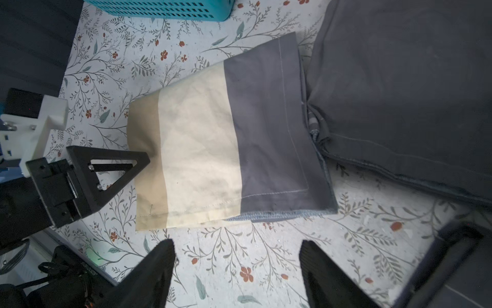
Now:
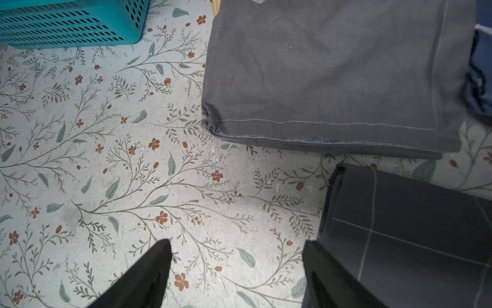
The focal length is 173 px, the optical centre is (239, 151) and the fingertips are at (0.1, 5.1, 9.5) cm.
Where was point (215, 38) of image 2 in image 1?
[329, 30]
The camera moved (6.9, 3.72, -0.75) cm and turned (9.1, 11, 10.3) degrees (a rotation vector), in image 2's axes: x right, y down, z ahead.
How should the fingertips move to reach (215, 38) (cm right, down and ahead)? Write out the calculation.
Match in image 1: (329, 30)
Lens distortion: small
With the camera's turn undone = (329, 30) rotated by (-9.1, -11, -10.3) degrees = (268, 64)
Disparity in x = 268 - 215 = 53 px
Pixels from centre = 268 - 239 = 29 px
Depth = (focal length × move right - pixels from centre × move ahead) / disparity = (173 × 6.9 - 29 × (-0.75)) / 53 = (1193.7 - (-21.75)) / 53 = 1215.45 / 53 = 22.9 cm
Right of the camera ≈ -3.2 cm
Down from the camera ≈ -14.0 cm
Offset = (right, down, depth) - fingertips = (-3.2, -14.0, 22.9) - (0.1, 5.1, 9.5) = (-3.3, -19.1, 13.4) cm
Would closing now pinch that exact spot? no
